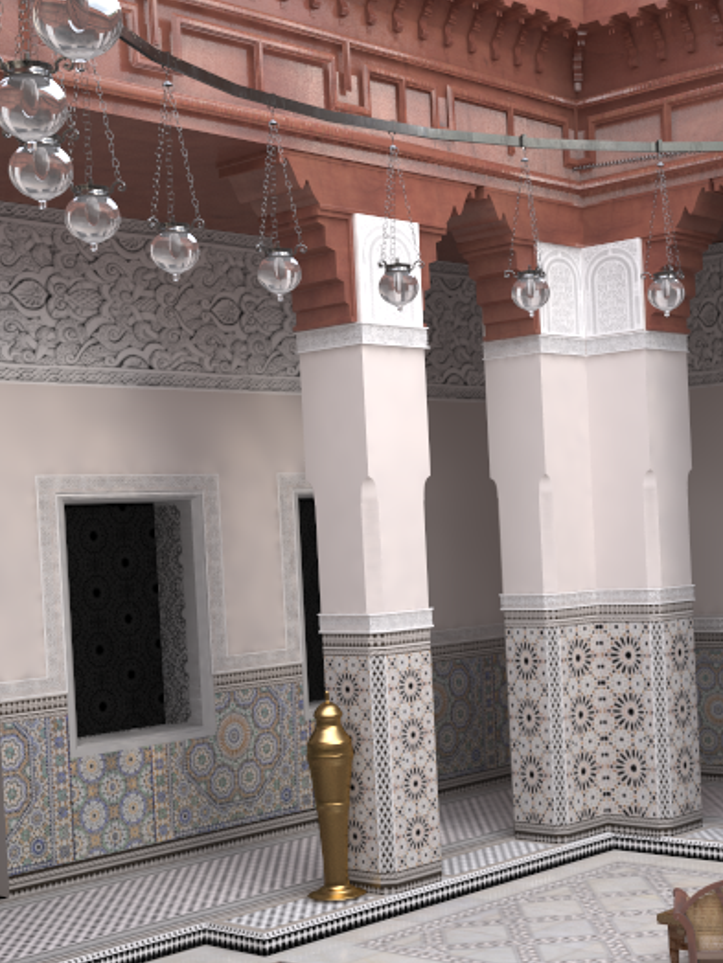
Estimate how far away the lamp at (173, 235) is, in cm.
266.3
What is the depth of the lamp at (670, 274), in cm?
345.9
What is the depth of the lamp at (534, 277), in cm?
335.2
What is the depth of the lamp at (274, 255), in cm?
294.4
